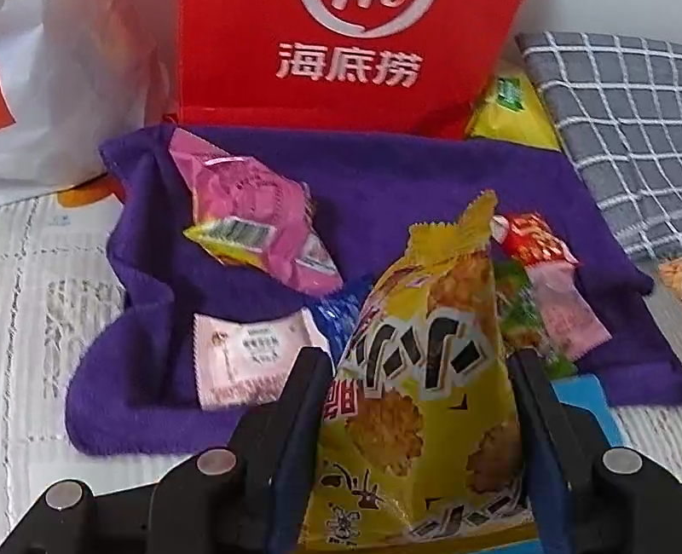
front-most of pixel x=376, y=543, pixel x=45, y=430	Pixel x=376, y=543
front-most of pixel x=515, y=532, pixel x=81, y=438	Pixel x=515, y=532
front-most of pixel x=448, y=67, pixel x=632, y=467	Pixel x=632, y=467
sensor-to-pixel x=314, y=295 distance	31.6 centimeters
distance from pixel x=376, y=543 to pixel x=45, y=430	22.0 centimeters
